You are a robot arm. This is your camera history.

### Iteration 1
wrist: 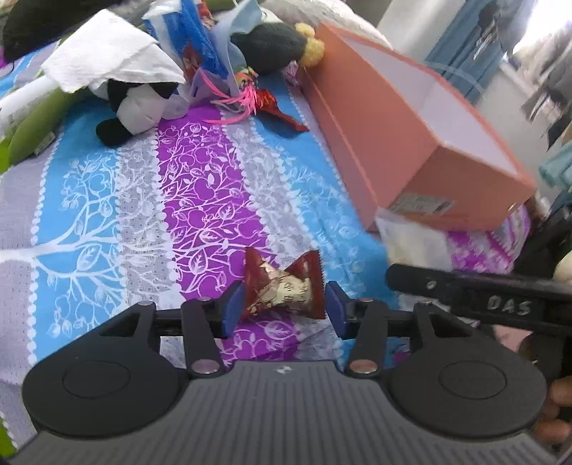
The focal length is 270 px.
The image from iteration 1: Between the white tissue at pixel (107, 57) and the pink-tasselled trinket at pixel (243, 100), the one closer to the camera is the white tissue.
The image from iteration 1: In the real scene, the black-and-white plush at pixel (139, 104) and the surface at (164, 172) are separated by 7.7 centimetres, point to point.

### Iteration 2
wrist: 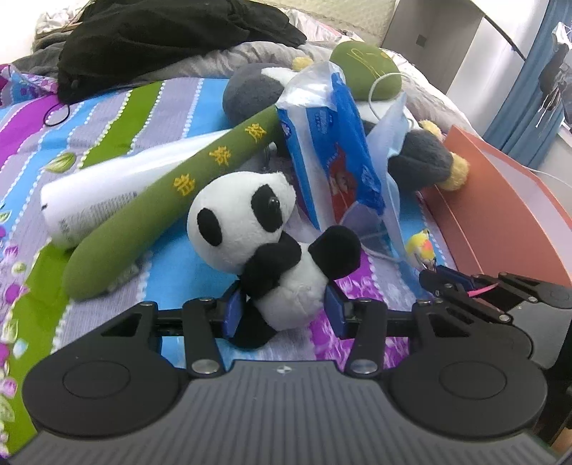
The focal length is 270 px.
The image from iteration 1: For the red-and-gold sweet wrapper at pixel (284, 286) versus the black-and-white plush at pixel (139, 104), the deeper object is the black-and-white plush.
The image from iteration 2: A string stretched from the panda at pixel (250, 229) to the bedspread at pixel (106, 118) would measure 31.8 centimetres.
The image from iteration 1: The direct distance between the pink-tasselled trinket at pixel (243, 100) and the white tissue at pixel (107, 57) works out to 16.6 centimetres.
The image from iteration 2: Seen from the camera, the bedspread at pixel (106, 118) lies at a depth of 28.5 centimetres.
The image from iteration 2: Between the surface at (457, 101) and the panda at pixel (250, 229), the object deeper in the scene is the surface at (457, 101).
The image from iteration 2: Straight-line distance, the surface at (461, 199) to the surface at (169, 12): 51.6 centimetres.
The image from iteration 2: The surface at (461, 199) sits 29.1 centimetres from the camera.
